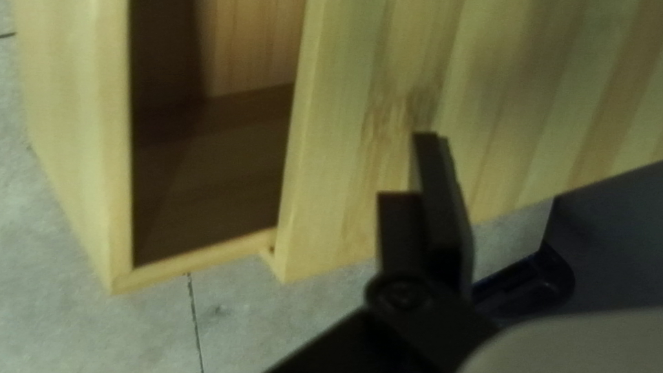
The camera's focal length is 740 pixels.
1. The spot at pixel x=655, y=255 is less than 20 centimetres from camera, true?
no
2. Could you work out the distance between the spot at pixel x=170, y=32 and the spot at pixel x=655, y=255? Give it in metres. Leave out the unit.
0.484
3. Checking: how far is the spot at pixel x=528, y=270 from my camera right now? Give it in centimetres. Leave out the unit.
61.5
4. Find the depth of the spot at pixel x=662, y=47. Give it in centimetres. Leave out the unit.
20.8
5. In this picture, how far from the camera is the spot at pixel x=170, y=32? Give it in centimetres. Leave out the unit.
21.1
